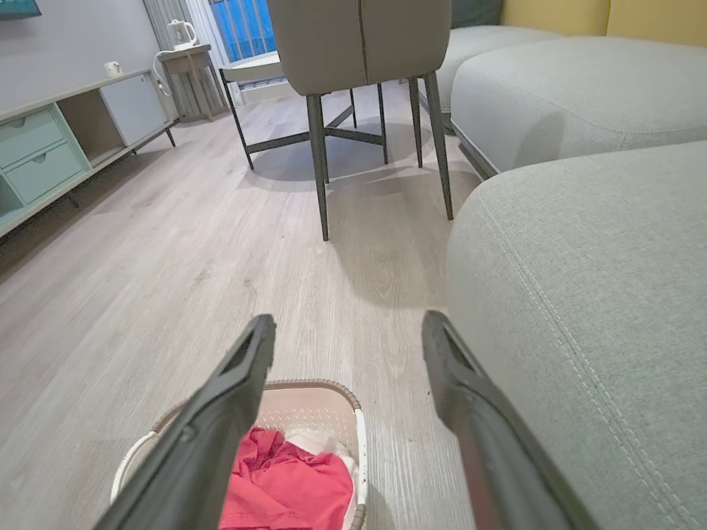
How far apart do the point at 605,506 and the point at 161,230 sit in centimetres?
152.9

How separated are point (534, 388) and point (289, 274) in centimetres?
78.5

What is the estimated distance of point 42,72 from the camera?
6.679 ft

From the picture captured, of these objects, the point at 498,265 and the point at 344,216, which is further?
the point at 344,216

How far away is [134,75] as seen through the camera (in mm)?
2178

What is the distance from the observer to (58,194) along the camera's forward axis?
5.072 ft

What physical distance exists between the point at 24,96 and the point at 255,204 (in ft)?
5.399

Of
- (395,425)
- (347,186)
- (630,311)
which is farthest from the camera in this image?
(347,186)

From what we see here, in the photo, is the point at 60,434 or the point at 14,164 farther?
the point at 14,164

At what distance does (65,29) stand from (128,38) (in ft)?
2.342

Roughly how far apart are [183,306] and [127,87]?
1862mm

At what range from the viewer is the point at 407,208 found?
3.976 feet

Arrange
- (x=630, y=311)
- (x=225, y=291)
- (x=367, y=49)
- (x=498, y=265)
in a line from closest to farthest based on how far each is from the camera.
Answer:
(x=630, y=311) → (x=498, y=265) → (x=367, y=49) → (x=225, y=291)

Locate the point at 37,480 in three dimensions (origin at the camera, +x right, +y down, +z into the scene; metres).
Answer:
(-0.573, 0.391, 0.620)

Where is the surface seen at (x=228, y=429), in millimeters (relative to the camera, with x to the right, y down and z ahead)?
(-28, 37, 79)

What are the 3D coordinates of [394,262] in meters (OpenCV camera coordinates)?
(0.110, -0.007, 0.984)

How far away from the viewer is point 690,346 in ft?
0.818

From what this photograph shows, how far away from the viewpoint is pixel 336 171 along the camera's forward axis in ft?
5.289

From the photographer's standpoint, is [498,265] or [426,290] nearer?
[498,265]

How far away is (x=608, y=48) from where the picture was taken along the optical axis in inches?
38.58

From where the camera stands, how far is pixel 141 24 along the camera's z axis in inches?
120.54

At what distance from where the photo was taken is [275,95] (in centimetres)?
343.3

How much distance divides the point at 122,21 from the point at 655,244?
12.596ft
